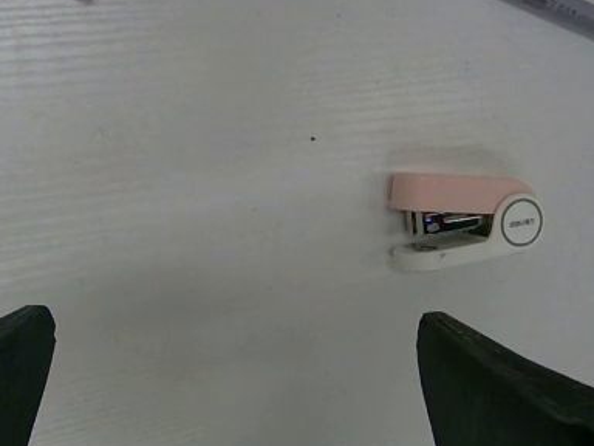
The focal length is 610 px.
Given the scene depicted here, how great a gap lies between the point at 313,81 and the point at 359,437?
165 millimetres

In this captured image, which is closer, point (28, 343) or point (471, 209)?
point (28, 343)

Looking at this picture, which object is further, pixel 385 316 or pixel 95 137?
pixel 385 316

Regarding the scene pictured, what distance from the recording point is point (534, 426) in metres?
0.089

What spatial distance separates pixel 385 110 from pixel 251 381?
0.133 metres

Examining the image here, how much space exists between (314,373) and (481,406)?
17.1 cm

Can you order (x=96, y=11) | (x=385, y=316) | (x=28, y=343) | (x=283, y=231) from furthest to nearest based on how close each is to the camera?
(x=385, y=316) > (x=283, y=231) > (x=96, y=11) > (x=28, y=343)

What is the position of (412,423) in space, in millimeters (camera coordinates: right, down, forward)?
(56, 97, 293)

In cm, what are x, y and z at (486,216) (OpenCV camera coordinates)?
(8.2, -0.3, 26.9)

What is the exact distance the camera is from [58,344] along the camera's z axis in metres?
0.237

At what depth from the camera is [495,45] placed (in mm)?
282

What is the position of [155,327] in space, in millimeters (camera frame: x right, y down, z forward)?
(-59, 44, 249)

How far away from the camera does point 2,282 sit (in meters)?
0.227

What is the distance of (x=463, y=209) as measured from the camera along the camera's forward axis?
26.2cm

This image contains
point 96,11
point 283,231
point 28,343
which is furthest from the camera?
point 283,231

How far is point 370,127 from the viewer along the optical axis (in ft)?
0.880

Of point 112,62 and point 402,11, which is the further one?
point 402,11

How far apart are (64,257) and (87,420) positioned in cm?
7.0

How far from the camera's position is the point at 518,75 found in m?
0.288

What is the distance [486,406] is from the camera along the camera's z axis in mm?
107

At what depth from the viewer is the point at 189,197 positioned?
0.810 ft

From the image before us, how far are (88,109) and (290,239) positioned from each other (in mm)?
98

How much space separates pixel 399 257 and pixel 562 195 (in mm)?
97
